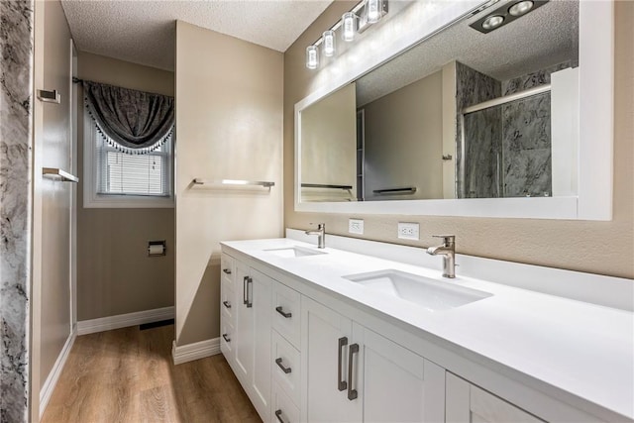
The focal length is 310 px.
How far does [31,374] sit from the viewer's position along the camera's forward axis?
1155 millimetres

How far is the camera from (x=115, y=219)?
2783mm

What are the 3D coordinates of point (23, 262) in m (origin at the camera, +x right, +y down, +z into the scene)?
(-1.09, 0.19, 1.14)

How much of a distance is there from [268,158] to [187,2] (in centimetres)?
116

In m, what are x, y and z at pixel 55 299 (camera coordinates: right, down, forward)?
(-1.68, 0.57, 1.98)

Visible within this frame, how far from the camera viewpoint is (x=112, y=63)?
109 inches

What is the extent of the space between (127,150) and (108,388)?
6.48ft

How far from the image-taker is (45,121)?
1639mm

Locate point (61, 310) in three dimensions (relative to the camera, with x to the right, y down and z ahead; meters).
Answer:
(-1.78, 0.69, 2.14)

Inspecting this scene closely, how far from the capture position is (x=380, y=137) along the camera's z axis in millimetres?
1652

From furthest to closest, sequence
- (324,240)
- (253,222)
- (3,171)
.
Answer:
1. (253,222)
2. (324,240)
3. (3,171)

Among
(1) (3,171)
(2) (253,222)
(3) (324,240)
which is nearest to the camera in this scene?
(1) (3,171)

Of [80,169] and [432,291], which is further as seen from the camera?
[80,169]

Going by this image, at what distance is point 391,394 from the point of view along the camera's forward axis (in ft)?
2.54

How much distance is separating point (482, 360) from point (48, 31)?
97.9 inches

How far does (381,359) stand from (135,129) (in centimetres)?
294

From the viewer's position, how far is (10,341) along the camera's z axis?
3.71 feet

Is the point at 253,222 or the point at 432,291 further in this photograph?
the point at 253,222

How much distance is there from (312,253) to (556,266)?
1233mm

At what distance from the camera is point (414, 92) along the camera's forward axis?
1.47 meters

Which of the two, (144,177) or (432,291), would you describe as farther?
(144,177)

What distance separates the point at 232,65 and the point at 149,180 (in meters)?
1.39

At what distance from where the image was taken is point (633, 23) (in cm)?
80
